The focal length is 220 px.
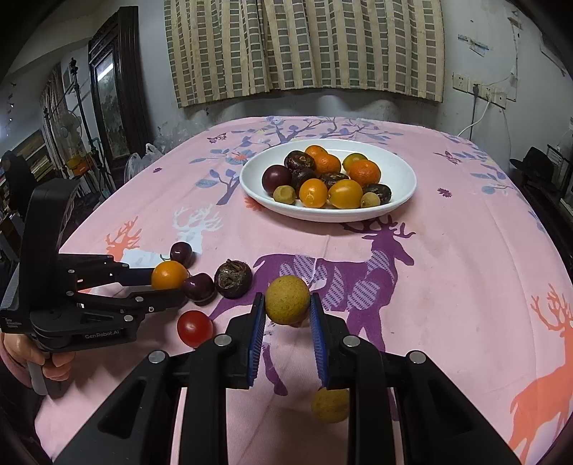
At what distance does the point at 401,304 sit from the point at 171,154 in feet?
2.081

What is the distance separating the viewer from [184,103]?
1.027 metres

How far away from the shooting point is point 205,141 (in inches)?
21.78

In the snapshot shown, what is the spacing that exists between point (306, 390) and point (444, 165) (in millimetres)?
461

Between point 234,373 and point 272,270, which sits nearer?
point 234,373

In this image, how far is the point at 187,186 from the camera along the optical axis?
0.364m

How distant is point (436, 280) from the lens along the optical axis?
0.576 feet

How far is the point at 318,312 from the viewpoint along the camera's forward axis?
99 mm

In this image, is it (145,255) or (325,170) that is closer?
(145,255)

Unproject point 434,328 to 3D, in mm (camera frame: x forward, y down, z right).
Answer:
(143, 70, 120)

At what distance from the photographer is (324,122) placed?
1.756ft

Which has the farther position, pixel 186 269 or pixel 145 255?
pixel 145 255

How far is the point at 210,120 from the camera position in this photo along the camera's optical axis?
3.761ft

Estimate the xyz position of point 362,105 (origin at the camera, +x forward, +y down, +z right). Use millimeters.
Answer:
(865, -664, 358)

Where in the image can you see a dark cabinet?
(115, 82)

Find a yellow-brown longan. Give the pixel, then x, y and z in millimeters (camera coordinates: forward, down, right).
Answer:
(287, 299), at (108, 28, 0)

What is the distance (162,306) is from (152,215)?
8.40 inches

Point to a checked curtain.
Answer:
[304,47]

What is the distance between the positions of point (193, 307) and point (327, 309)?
0.122 meters

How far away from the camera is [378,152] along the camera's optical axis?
342 millimetres
